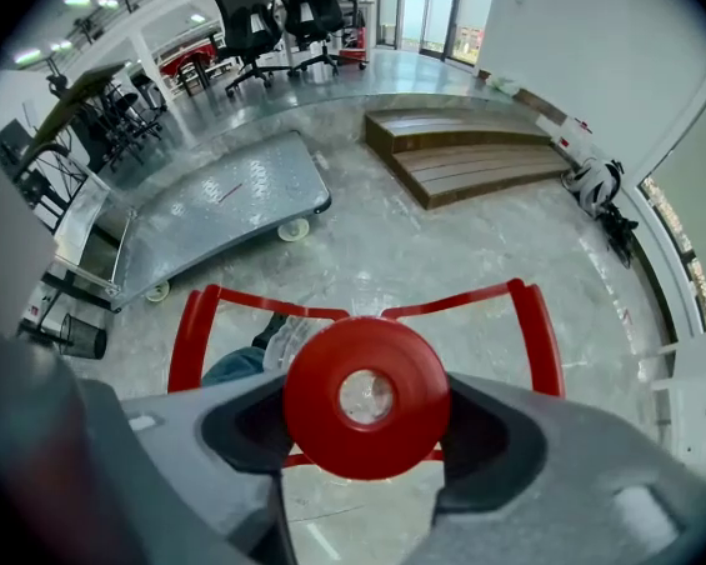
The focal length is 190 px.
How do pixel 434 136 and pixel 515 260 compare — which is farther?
pixel 434 136

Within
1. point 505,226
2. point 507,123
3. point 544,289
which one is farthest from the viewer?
point 507,123

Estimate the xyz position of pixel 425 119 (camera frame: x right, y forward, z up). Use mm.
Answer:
(399, 826, 940)

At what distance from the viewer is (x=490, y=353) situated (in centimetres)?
55.6

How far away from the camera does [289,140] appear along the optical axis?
2.585ft

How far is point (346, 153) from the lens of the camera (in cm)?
100.6

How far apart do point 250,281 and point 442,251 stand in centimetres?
79.1

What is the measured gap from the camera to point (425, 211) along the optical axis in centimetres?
79.9

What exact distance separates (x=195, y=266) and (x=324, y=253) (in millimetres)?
636

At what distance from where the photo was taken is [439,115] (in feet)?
2.811

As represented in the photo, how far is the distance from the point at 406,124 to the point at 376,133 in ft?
0.558

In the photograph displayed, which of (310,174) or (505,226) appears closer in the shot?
(310,174)

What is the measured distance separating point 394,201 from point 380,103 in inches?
26.19

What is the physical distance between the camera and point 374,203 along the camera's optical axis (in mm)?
833

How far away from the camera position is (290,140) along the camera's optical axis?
0.785 m

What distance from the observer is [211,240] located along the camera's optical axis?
0.570 m

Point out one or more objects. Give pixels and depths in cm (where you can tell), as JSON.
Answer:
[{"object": "water jug", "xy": [365, 393]}, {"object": "grey flat cart", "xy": [216, 211], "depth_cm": 62.2}]

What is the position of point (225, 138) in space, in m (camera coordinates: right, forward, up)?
(-0.665, 0.727, 0.724)
